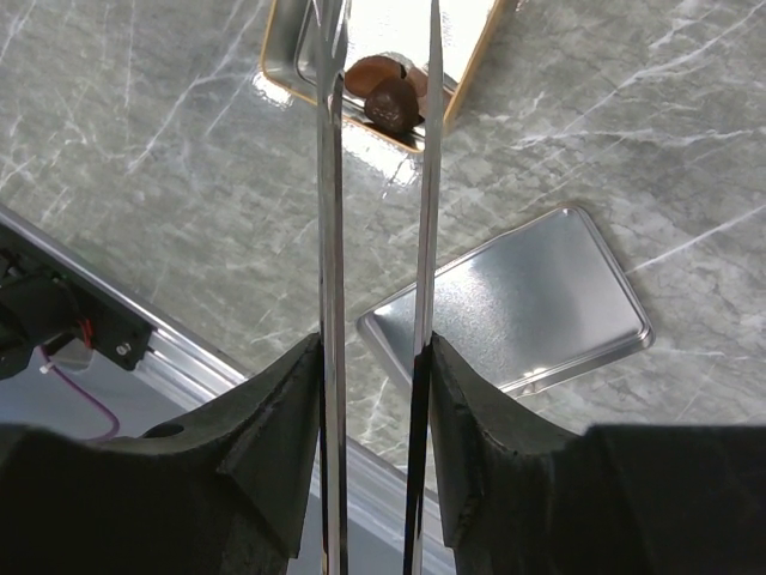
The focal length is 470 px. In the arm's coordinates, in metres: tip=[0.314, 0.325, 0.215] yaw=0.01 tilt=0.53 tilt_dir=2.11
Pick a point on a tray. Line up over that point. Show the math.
Tray: pixel (539, 306)
Where the gripper would land: (470, 196)
Offset right in the picture ≈ 0.054 m
Offset up in the picture ≈ -0.077 m
Picture right, in the arm's axes = (cos(yaw), sin(yaw)) = (cos(0.01), sin(0.01)) = (1.000, 0.010)
Picture up, in the arm's axes = (-sin(yaw), cos(yaw)) = (-0.010, 1.000)
Move = offset right × picture right + offset up × picture up = 0.054 × (1.000, 0.010) + (-0.077) × (-0.010, 1.000) = (0.055, -0.076) m
New position = tip + move = (0.314, 0.325) + (0.055, -0.076) = (0.369, 0.249) m
Distance to move = √(0.055² + (-0.076)²) = 0.094 m
Lined up before moving (within 0.02 m)? 0.094 ≥ 0.02, so no
